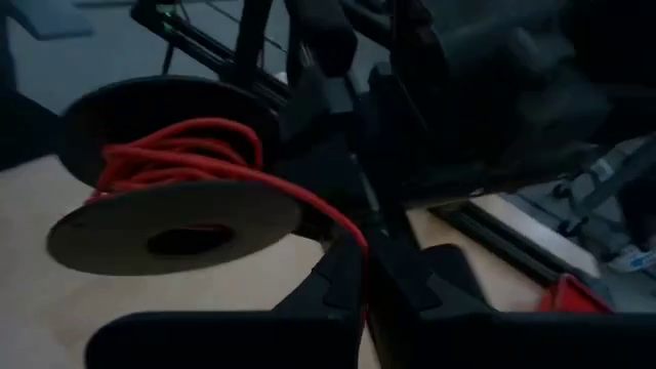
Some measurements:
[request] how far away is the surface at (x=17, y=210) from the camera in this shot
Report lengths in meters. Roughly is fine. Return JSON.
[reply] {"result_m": 0.31}
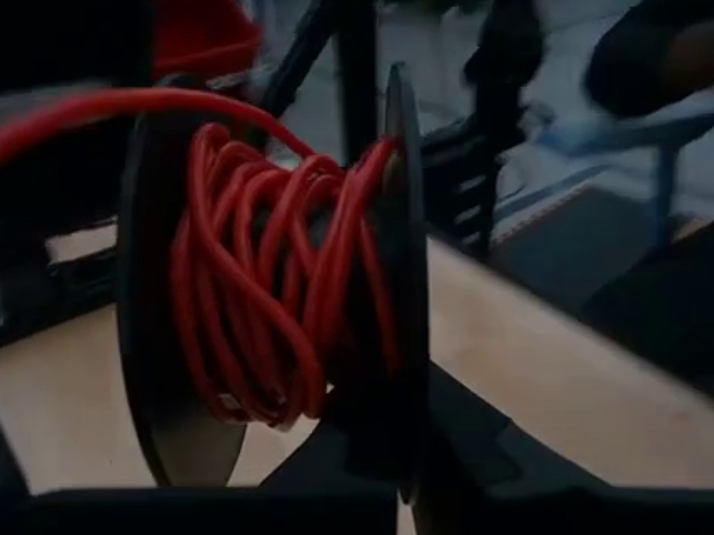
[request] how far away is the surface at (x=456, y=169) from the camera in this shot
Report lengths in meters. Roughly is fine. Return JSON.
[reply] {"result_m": 0.70}
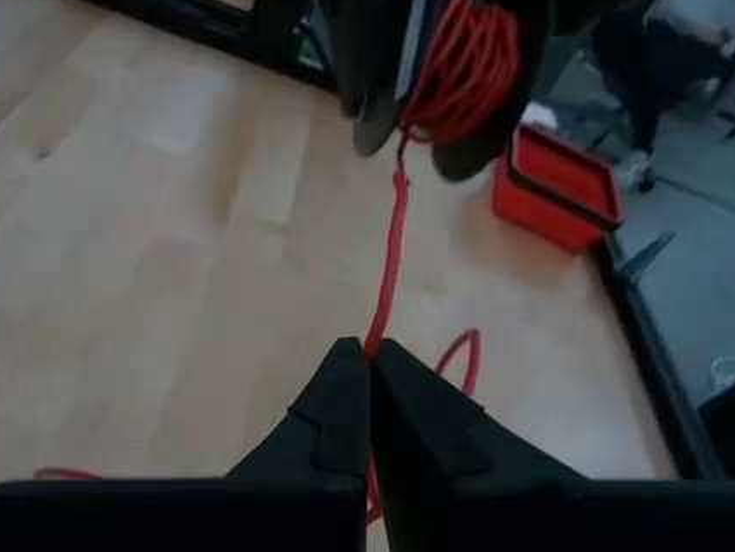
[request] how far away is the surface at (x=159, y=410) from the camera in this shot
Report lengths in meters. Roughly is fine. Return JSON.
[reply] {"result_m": 0.28}
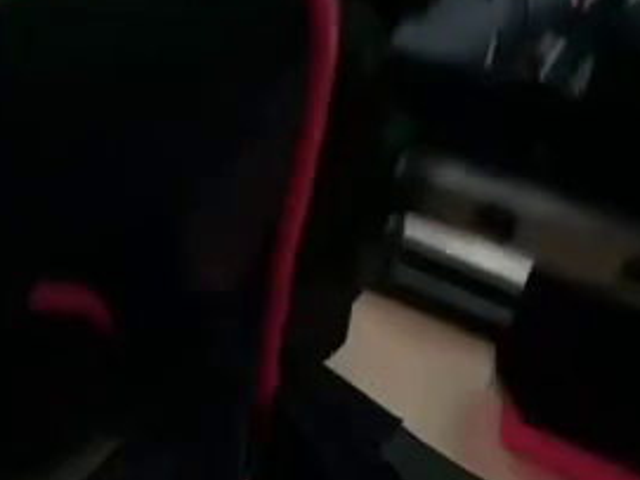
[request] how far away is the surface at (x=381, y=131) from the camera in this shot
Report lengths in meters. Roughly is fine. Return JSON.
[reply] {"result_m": 0.11}
